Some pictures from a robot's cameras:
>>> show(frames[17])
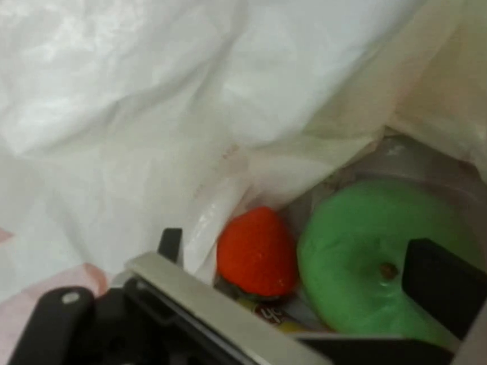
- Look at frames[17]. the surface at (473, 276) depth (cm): 13.0
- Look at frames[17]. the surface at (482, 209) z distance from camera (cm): 20.9
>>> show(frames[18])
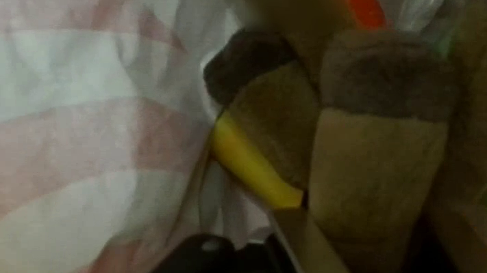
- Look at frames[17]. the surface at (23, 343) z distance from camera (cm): 8.1
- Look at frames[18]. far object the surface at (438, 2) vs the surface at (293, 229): surface at (438, 2)
